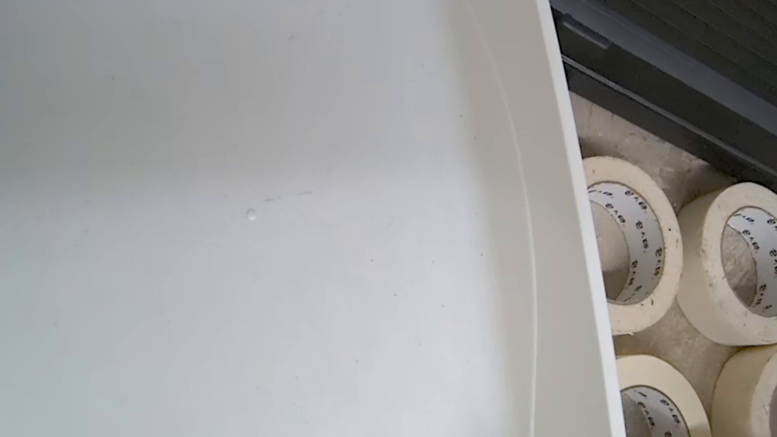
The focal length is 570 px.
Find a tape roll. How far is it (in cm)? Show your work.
Pixel: (757, 320)
Opposite edges: (745, 183), (745, 345)
Apparent size = 345 - 183 = 162 px
Physical size ≈ 11.8 cm
Distance = focal length × physical size / apparent size = 570 × 11.8 / 162 = 41.5 cm
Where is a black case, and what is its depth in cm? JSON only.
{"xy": [757, 81], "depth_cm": 40.8}
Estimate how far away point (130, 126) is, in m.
0.31
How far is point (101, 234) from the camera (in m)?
0.29
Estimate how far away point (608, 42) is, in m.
0.37
